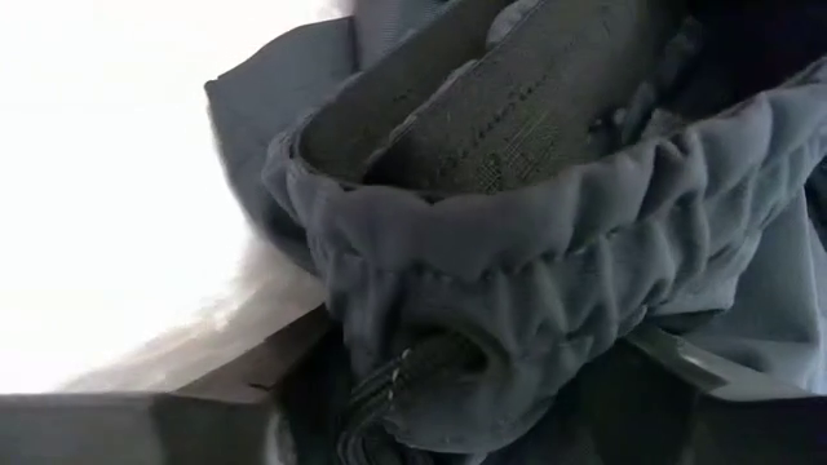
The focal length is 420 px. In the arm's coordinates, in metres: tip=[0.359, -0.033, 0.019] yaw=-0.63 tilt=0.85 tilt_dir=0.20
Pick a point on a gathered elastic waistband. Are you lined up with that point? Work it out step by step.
Gathered elastic waistband: pixel (517, 246)
Going straight down, the gripper lands at: (455, 309)
Offset right in the image ≈ -0.025 m (measured in the arm's xy plane; from this camera angle, the point appears right of the landing spot)
Offset up in the image ≈ 0.007 m
Image right, in the arm's axes = (cos(yaw), sin(yaw)) = (cos(-0.63), sin(-0.63)) = (0.808, -0.589)
Image up, in the arm's axes = (-sin(yaw), cos(yaw)) = (0.589, 0.808)
Move = offset right * image right + offset up * image up = -0.025 * (0.808, -0.589) + 0.007 * (0.589, 0.808) = (-0.016, 0.020) m
Goal = tip + move = (0.359, -0.033) + (-0.016, 0.020) = (0.343, -0.013) m
Length of the move = sqrt((-0.016)^2 + 0.020^2) = 0.026 m
Lined up (within 0.02 m)? 0.026 >= 0.02, so no
